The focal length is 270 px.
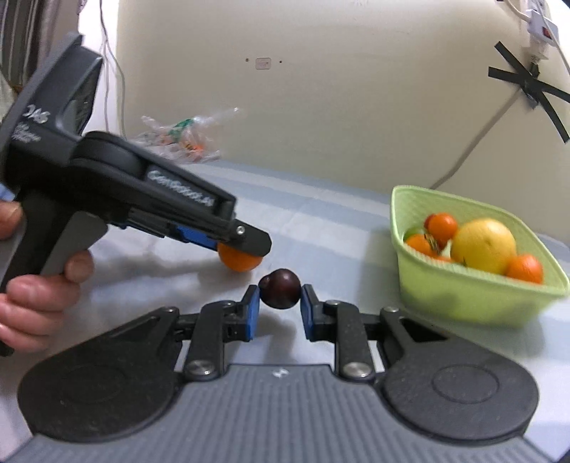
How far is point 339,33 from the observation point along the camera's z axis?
0.361 meters

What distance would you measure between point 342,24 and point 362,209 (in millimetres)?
329

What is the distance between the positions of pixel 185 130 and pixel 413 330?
587 millimetres

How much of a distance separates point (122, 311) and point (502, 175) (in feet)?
1.800

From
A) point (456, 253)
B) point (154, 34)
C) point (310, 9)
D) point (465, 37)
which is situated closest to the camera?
point (456, 253)

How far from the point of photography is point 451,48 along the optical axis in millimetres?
284

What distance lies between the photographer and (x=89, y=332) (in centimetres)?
15.1

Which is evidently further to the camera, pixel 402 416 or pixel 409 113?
pixel 409 113

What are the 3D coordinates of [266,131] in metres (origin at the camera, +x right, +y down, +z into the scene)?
(-0.030, -0.200, 0.511)

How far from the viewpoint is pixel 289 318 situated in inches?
7.07

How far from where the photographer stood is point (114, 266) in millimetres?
222

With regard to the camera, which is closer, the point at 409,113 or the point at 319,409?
the point at 319,409

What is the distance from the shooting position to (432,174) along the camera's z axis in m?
0.398

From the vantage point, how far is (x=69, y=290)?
10.6 cm

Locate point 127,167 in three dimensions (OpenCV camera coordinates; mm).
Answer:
(-53, -22, 78)

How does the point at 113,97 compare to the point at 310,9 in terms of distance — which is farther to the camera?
the point at 113,97

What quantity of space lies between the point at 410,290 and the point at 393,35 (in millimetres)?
404

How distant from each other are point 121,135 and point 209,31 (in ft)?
1.555

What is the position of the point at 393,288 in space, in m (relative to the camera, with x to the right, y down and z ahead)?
(0.095, 0.049, 0.206)

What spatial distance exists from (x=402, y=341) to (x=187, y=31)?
0.703m

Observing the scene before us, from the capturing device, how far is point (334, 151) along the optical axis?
0.467 metres

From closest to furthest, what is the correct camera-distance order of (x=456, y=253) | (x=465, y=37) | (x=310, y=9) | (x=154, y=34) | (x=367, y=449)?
(x=367, y=449) < (x=456, y=253) < (x=465, y=37) < (x=310, y=9) < (x=154, y=34)

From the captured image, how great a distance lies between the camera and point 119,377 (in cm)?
4.7
